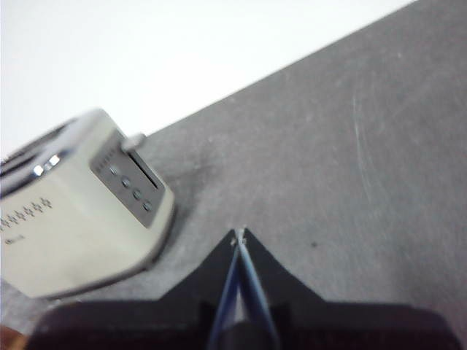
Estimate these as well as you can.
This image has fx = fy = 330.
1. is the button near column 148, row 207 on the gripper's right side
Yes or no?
no
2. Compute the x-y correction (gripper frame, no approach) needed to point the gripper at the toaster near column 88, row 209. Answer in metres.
0.163m left and 0.093m down
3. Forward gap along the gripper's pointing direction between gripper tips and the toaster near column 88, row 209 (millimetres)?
215mm
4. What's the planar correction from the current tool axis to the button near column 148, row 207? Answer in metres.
0.116m left and 0.120m down
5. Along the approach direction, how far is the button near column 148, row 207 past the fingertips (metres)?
0.272m
